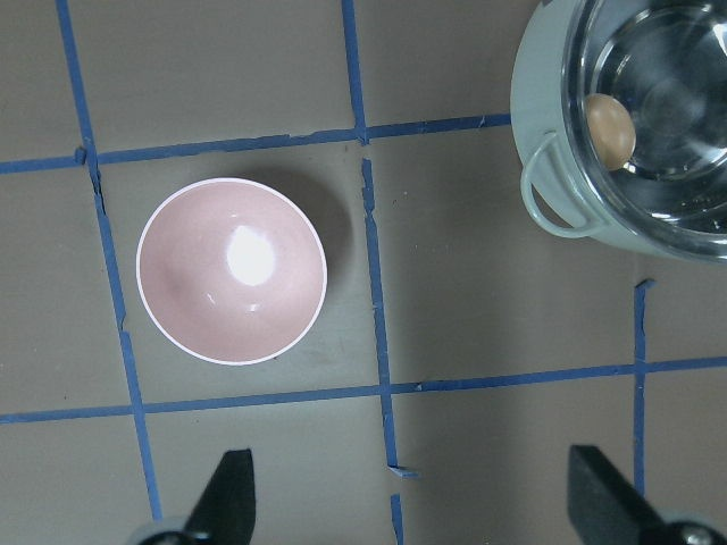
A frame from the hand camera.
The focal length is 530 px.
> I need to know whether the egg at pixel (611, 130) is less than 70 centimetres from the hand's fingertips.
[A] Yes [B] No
[A] Yes
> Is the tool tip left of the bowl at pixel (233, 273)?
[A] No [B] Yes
[A] No
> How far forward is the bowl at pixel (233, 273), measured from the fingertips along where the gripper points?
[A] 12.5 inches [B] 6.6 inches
[A] 12.5 inches
